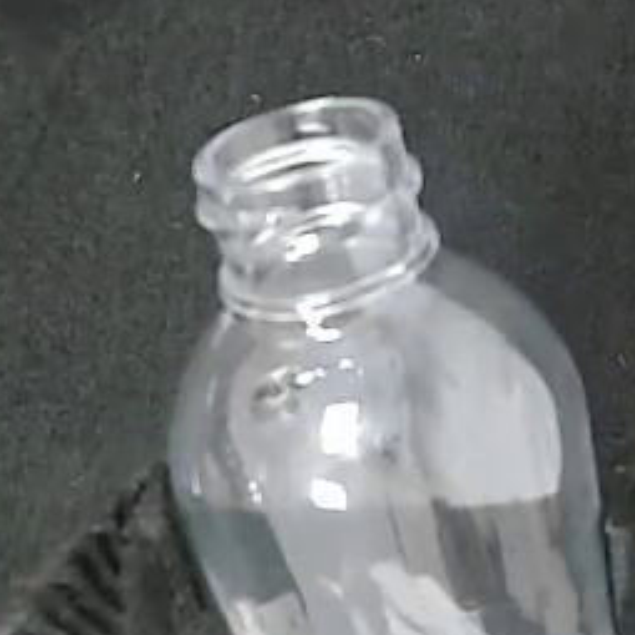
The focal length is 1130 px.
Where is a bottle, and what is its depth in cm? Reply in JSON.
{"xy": [382, 454], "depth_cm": 12.1}
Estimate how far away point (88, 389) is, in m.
0.194
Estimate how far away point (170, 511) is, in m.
0.130
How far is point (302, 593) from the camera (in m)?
0.126
